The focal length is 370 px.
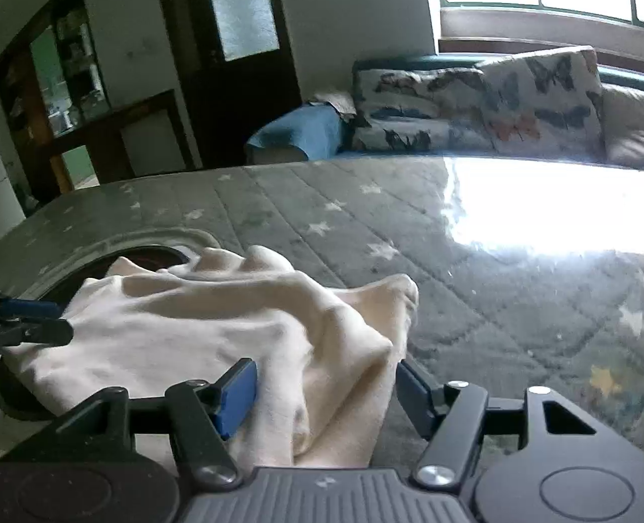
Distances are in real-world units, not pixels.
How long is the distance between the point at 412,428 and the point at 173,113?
2676 mm

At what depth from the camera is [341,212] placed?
1.196 ft

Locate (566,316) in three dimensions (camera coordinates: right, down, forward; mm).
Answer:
(154, 34, 196)

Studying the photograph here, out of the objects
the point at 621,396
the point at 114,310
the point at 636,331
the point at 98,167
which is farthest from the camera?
the point at 98,167

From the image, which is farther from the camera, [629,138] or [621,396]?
[629,138]

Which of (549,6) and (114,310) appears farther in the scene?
(549,6)

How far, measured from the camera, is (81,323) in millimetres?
247

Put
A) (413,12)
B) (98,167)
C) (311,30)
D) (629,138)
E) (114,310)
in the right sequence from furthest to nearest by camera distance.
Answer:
(98,167) > (311,30) > (413,12) > (629,138) > (114,310)

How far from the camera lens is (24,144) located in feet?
10.300

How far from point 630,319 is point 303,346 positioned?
0.691 ft

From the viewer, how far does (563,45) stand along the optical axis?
1.521 m

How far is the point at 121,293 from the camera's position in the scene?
0.917ft

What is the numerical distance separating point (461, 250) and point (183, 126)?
101.22 inches

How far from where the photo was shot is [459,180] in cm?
38.5

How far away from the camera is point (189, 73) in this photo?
220.5cm

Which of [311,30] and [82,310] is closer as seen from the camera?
[82,310]

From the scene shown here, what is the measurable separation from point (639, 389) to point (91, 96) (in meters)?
3.088

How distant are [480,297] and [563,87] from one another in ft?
5.202

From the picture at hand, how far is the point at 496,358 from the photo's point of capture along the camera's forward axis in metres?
0.186

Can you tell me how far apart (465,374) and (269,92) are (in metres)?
2.396

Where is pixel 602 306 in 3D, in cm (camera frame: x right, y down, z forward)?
(18.6, 2.8, 19.4)

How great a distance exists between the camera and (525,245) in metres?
0.266

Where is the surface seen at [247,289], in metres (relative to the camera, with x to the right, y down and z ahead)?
(-0.047, 0.017, 0.232)
